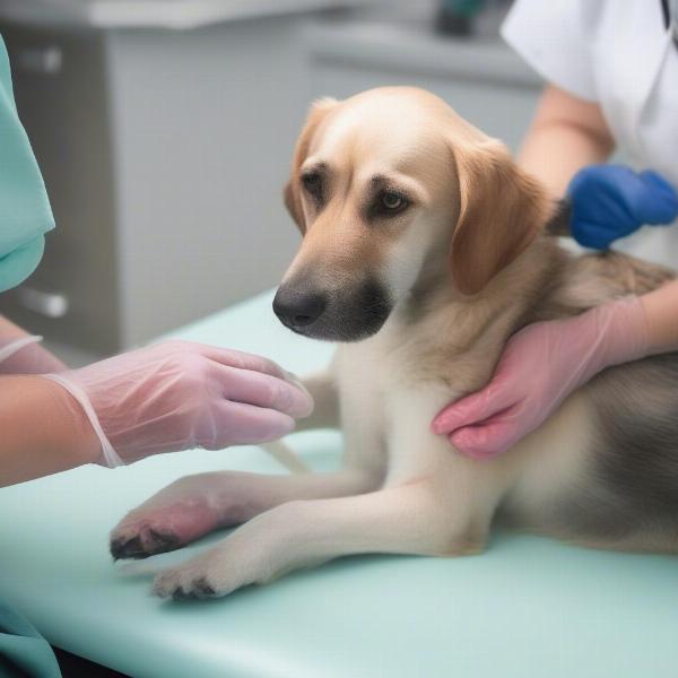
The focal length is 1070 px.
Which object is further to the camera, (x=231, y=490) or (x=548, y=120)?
(x=548, y=120)

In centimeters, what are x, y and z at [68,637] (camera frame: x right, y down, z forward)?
(-22, 24, 86)

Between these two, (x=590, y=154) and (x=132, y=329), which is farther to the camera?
(x=132, y=329)

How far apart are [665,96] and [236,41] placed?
1303 mm

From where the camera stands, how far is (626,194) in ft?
3.32

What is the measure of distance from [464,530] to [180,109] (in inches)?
59.5

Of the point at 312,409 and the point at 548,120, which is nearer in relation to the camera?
the point at 312,409

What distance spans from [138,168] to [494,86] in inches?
30.0

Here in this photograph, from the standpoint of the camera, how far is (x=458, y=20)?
7.99 feet

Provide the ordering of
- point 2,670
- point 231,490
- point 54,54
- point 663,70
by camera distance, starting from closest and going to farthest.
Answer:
point 2,670 → point 231,490 → point 663,70 → point 54,54

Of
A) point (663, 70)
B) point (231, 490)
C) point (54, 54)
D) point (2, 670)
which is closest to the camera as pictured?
point (2, 670)

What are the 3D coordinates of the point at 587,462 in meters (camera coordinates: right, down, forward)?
(0.23, 0.11, 0.99)

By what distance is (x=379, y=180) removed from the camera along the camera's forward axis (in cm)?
91

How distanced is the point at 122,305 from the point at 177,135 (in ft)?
1.24

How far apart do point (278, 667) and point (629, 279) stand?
0.51m

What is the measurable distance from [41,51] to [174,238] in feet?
1.52

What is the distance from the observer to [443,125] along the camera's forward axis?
0.93m

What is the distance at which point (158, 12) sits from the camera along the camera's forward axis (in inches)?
80.7

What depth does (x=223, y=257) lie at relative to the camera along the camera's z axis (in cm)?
240

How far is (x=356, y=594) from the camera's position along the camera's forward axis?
2.89 ft

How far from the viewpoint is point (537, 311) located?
1005 mm

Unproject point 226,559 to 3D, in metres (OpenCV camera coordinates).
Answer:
(-0.09, 0.18, 0.86)

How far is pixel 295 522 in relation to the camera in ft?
2.88
